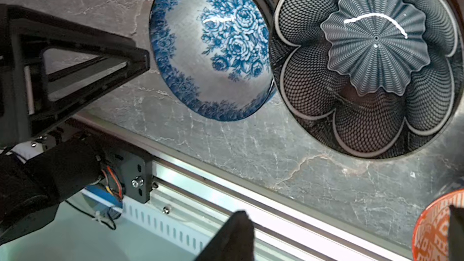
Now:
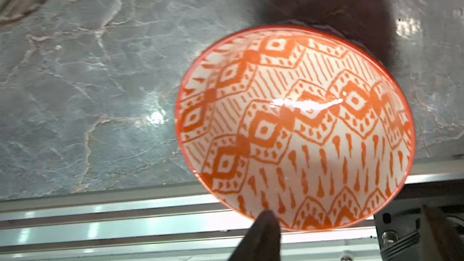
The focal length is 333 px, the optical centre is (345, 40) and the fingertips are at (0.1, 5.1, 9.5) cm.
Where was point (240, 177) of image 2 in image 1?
[428, 257]
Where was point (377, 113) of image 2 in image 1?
out of view
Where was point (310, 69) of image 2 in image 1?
out of view
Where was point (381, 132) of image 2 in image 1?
out of view
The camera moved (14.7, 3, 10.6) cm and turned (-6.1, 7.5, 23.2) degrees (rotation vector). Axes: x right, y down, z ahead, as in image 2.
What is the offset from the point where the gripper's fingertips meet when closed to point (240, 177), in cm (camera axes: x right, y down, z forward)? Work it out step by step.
Match in image 1: (428, 257)
Lens distortion: small
With the camera's turn undone = (428, 257) rotated by (6.1, -7.5, -23.2) degrees = (445, 167)
Shift in x = 445 - 240 = 205 px
Pixels from centre = 445 - 345 = 100 px
Depth = (focal length · move right - pixels from centre · move ahead) / shift = (333 · 14.7 - 100 · 10.6) / 205 = (4895.1 - 1060) / 205 = 3835.1 / 205 = 18.7 cm
Right of the camera ≈ -5.9 cm
Down from the camera ≈ 7.2 cm
From the fingertips = (right, down, depth) - fingertips = (-5.9, 7.2, 18.7) - (0.1, 5.1, 9.5) = (-6.0, 2.1, 9.2) cm
If I closed now, would that point be between the fingertips? no
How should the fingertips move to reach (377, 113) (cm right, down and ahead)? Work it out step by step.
Match in image 1: out of view, so can't triangulate
Estimated depth ≈ 19.4 cm
Right of the camera ≈ 1.9 cm
Down from the camera ≈ 3.9 cm
From the fingertips = (right, down, depth) - fingertips = (1.9, 3.9, 19.4) - (0.1, 5.1, 9.5) = (1.8, -1.2, 9.9) cm
If I closed now, would that point be between the fingertips? no
